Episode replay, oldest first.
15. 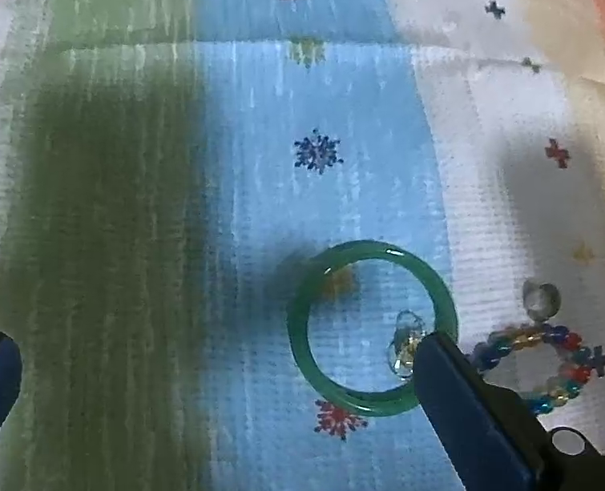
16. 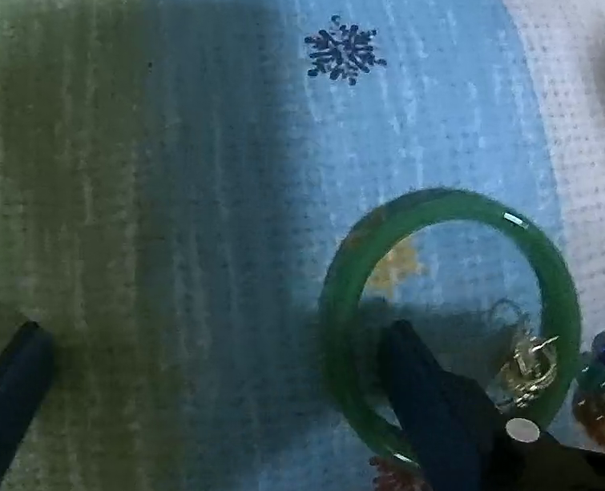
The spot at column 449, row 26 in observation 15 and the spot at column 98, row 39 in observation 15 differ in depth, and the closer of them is the spot at column 98, row 39 in observation 15.
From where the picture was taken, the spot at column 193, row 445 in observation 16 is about 0.109 meters away.
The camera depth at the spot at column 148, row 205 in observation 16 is 0.118 meters.
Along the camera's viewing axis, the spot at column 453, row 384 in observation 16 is 0.092 meters out.
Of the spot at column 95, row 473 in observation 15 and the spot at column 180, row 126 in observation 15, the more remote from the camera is the spot at column 180, row 126 in observation 15.
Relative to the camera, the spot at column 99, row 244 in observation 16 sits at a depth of 0.114 meters.
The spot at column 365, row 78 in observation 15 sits 0.246 meters from the camera.
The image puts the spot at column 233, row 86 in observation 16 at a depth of 0.127 meters.
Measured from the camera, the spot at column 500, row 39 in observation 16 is 0.140 meters away.
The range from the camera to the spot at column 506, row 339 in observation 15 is 0.215 meters.
